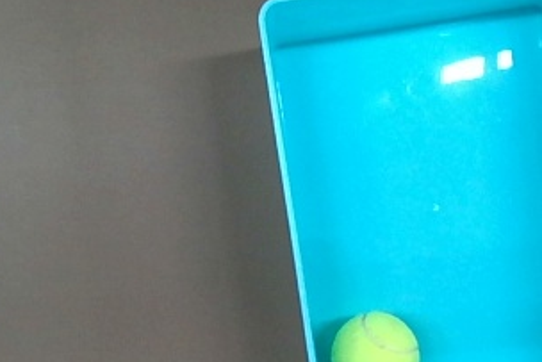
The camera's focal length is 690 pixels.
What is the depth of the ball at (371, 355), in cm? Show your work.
True span ≈ 6.6 cm
Endpoints: (330, 355), (419, 355)
Apparent span = 419 − 330 = 89 px
Depth = focal length × true span ÷ apparent span = 690 × 6.6 ÷ 89 = 51.2 cm
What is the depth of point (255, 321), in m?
0.564
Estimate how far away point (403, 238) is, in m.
0.559
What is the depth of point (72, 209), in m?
0.563
